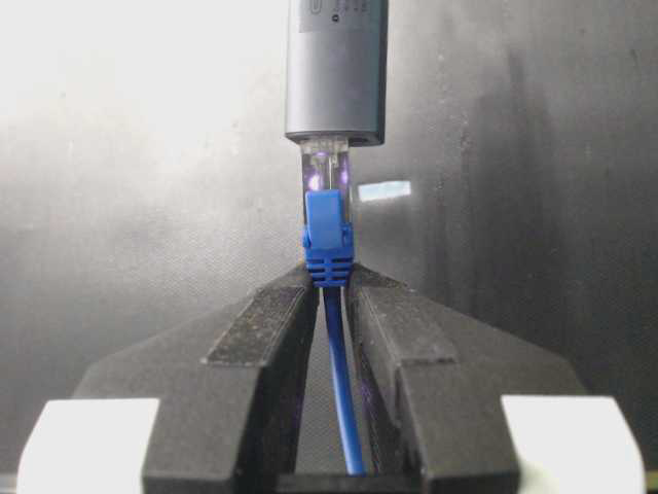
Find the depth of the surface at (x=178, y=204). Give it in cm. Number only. 24.7
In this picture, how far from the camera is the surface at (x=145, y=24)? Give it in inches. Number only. 10.9
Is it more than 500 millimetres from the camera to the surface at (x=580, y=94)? Nope
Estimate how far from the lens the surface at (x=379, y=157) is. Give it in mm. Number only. 237
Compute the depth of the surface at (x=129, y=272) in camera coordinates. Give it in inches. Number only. 9.5
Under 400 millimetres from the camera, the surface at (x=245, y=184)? Yep
